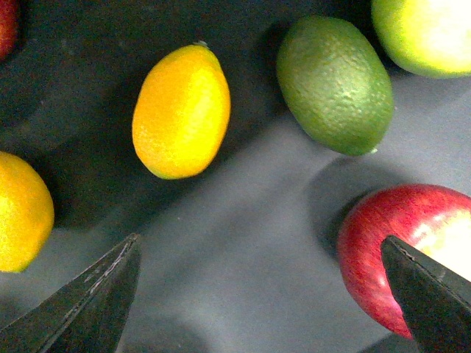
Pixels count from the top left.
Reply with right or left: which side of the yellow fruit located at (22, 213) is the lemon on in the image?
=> right
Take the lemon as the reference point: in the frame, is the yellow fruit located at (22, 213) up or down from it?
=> down
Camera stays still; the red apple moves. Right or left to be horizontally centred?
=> left
